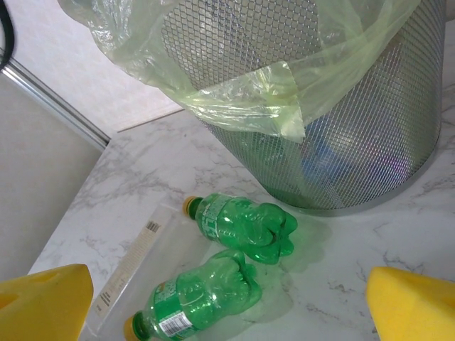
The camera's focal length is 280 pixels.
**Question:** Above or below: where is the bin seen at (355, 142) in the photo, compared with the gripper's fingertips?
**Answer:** above

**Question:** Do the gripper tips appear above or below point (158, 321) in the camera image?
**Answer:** above

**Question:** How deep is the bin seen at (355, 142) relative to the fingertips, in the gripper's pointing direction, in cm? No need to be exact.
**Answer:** roughly 13 cm

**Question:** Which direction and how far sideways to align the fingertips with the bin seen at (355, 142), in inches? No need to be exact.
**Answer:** right 4 in

